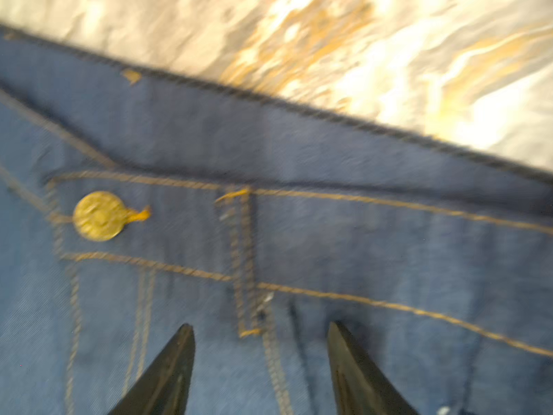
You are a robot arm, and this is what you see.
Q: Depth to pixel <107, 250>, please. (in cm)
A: Pixel <107, 250> sits about 11.2 cm away.
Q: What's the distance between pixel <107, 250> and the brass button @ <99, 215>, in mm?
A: ~19 mm
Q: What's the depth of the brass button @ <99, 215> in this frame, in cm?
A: Maybe 10.4 cm.
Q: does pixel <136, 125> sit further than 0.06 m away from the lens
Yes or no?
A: yes
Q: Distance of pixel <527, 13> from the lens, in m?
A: The depth is 0.070 m.
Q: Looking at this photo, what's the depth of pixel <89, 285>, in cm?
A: Depth: 11.8 cm.
